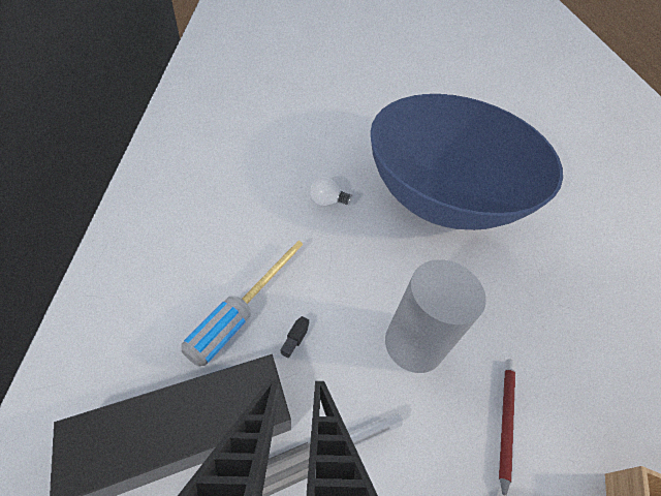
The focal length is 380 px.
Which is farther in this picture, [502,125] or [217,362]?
[502,125]

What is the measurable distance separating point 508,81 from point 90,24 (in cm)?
91.1

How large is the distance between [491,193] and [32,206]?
30.76 inches

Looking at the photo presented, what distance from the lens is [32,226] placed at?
0.697 meters

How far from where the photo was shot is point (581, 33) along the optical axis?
722mm

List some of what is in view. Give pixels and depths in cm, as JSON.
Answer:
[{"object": "block", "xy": [156, 431], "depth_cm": 21.3}, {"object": "cylinder", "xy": [434, 314], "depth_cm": 21.9}, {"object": "bowl", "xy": [463, 161], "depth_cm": 42.3}, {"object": "plug", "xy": [294, 336], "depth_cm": 27.5}, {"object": "pen", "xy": [507, 427], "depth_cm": 25.3}, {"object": "bulb", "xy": [328, 192], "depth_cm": 35.6}]

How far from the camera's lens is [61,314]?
281mm

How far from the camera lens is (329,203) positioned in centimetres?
36.4

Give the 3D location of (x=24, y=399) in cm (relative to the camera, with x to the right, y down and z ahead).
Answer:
(-19.9, 9.8, 24.4)

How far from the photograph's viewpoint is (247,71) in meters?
0.523

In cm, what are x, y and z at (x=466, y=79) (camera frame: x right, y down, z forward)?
(20.5, -25.5, 56.7)

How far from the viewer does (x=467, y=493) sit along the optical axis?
233 millimetres

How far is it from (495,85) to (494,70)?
0.155 feet

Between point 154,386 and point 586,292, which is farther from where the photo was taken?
point 586,292

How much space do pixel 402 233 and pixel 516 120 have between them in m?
0.174

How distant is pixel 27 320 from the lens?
2.268ft

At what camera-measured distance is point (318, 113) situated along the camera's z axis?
0.476 m
